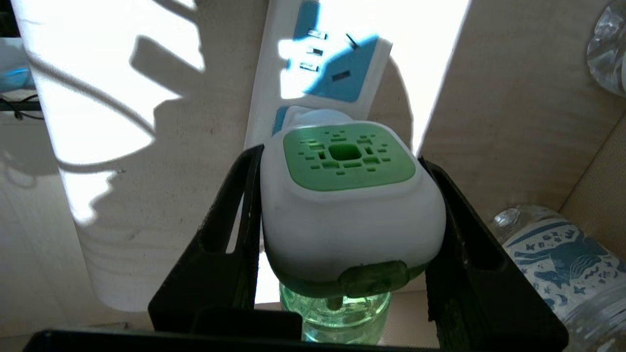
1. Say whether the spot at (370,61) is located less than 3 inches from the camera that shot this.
No.
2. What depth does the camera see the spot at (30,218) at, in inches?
40.0 inches.
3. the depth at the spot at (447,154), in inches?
8.3 inches.
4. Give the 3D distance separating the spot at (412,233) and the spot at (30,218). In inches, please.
52.5 inches.
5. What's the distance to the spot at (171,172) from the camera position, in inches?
6.9 inches.
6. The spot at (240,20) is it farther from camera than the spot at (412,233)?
Yes.
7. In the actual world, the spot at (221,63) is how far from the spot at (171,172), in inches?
2.6 inches.
